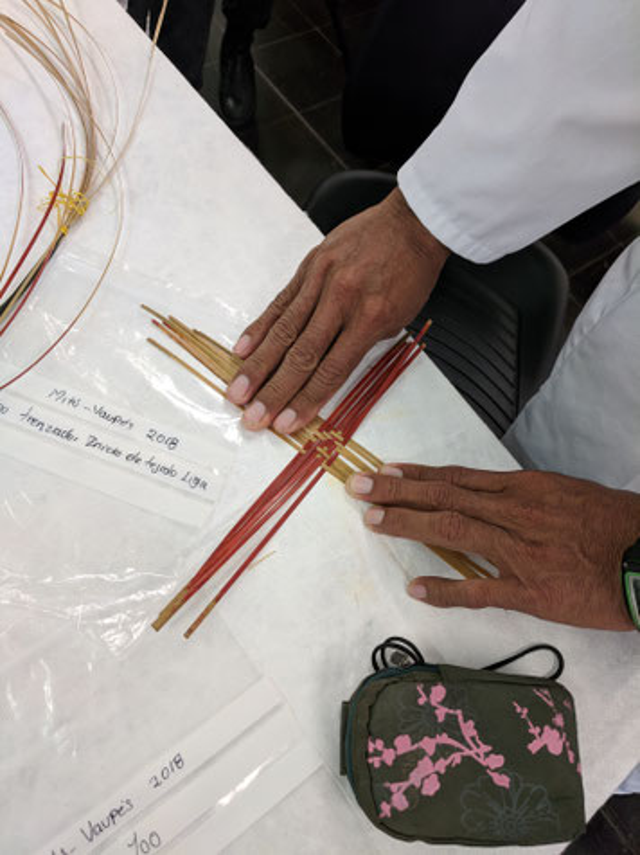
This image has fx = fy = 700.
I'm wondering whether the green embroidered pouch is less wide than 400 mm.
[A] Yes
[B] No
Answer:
A
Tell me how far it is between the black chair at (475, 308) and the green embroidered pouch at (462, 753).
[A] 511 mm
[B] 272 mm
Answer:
A
